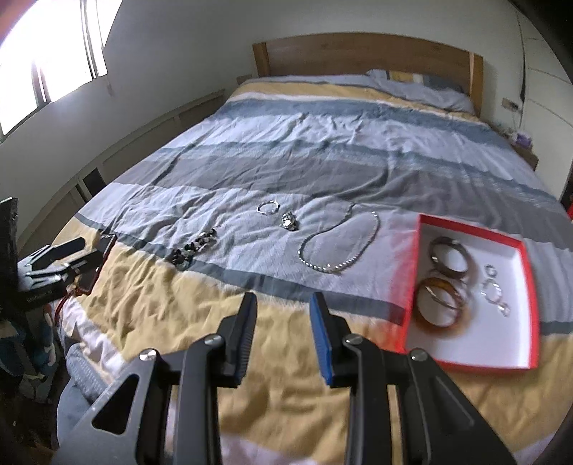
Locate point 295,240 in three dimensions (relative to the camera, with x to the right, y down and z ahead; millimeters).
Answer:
(18, 0, 323)

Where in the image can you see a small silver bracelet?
(267, 208)

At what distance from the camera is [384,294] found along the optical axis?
0.792 ft

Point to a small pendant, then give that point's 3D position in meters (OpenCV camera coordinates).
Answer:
(289,221), at (0.009, -0.032, 0.356)

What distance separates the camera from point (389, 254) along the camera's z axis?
0.282 meters

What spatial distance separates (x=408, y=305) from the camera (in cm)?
19.9

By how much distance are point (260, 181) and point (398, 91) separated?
123.9 cm

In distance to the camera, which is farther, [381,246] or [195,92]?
[195,92]

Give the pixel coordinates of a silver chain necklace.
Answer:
[327, 269]

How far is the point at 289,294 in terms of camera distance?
263 millimetres

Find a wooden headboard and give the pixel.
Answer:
[365, 54]

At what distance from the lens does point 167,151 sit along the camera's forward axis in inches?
29.84

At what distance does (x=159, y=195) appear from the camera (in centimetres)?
50.1

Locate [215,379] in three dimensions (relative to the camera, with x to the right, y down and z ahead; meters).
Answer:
(-0.023, 0.046, 0.060)

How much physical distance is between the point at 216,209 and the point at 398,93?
134.2 centimetres

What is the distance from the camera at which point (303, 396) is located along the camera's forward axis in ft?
0.576

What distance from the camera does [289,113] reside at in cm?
85.5

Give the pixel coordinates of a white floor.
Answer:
(508,343)

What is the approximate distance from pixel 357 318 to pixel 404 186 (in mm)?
292

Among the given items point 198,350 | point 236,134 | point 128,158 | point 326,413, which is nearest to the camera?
point 198,350

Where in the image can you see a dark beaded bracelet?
(193, 248)

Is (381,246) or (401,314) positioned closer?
(401,314)

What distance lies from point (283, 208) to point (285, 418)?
317mm
